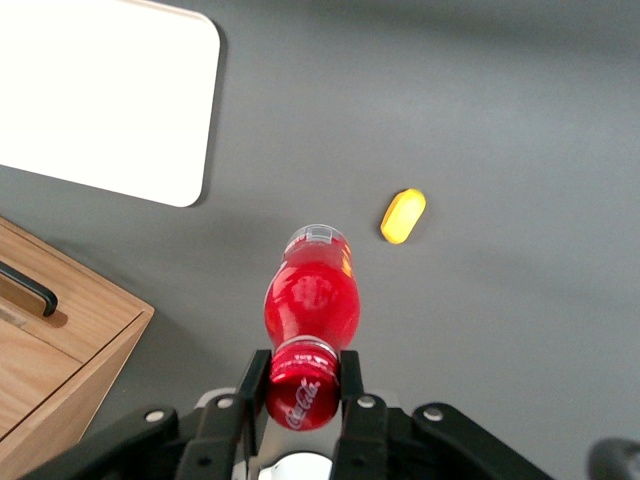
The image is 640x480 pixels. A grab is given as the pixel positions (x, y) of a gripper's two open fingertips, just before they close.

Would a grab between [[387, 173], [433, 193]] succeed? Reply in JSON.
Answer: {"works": false, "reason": "slips"}

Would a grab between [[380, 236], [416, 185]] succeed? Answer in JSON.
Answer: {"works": true}

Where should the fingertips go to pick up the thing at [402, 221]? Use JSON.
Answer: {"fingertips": [[381, 203], [418, 224]]}

